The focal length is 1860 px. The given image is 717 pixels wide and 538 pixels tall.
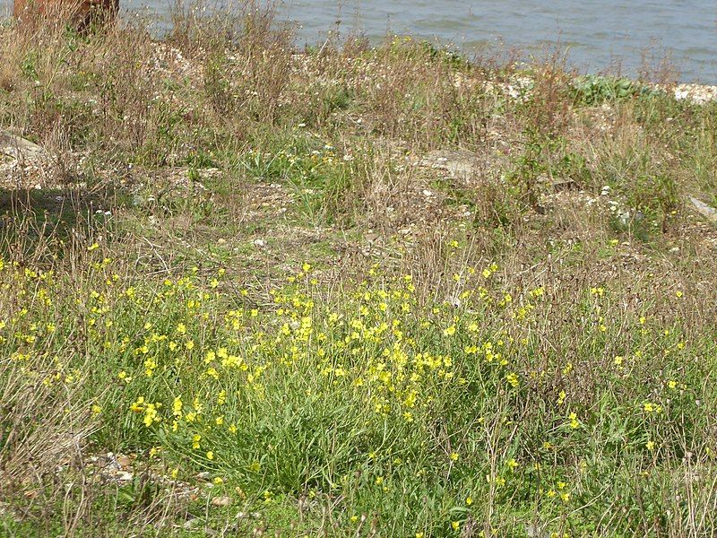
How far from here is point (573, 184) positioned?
1538cm

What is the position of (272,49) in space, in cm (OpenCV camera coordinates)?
(-91, -230, 1958)

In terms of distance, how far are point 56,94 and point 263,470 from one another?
989cm

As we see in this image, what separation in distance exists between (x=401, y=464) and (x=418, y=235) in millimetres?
6030

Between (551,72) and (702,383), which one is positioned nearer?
(702,383)

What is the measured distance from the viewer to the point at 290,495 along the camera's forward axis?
7.03 meters

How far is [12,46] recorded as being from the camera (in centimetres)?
1731

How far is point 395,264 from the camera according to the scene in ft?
40.3

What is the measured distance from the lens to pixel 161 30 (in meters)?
23.5

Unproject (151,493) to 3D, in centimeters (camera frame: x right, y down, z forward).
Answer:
(-75, 81, 674)

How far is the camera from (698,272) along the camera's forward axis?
1151cm

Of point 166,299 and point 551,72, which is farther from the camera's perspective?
point 551,72

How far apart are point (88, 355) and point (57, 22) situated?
12083 millimetres

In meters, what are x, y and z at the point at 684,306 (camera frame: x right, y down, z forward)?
(1.70, 0.19, 9.70)

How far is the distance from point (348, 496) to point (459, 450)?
2.48 ft

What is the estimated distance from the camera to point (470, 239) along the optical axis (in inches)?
502

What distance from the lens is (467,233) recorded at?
1295 cm

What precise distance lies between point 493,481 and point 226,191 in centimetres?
830

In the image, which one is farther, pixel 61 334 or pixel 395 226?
pixel 395 226

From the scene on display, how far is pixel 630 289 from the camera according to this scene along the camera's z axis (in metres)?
10.2

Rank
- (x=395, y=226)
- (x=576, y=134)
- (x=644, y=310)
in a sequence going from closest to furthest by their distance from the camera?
(x=644, y=310) → (x=395, y=226) → (x=576, y=134)

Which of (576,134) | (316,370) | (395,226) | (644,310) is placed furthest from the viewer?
(576,134)

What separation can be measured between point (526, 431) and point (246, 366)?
3.86 feet
